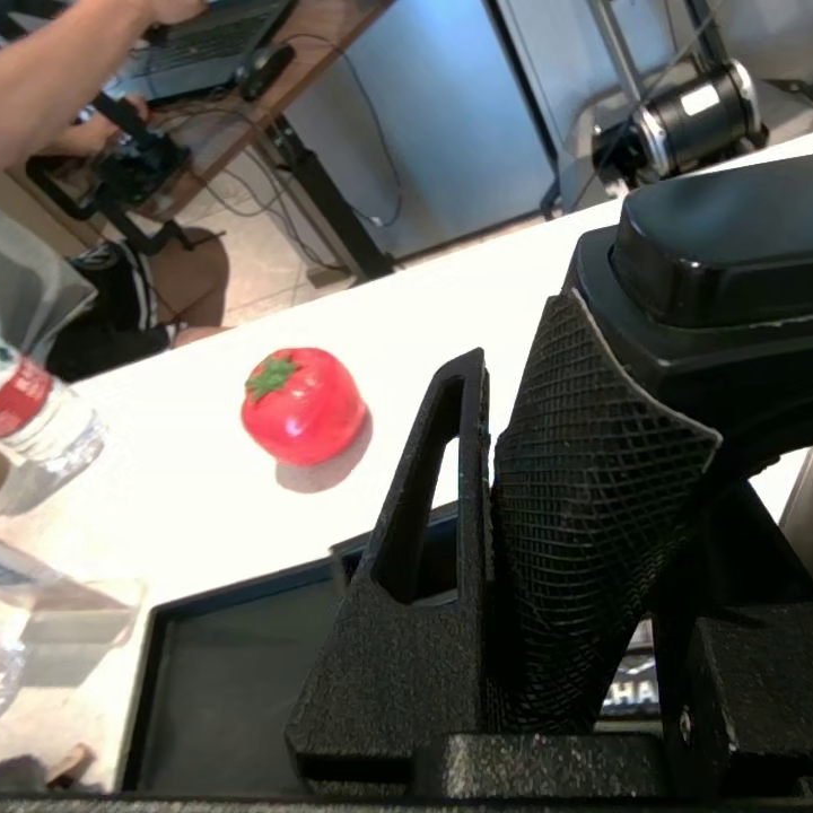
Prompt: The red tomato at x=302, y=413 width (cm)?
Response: Maybe 7.8 centimetres.

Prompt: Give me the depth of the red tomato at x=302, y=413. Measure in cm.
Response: Maybe 45.3 centimetres.

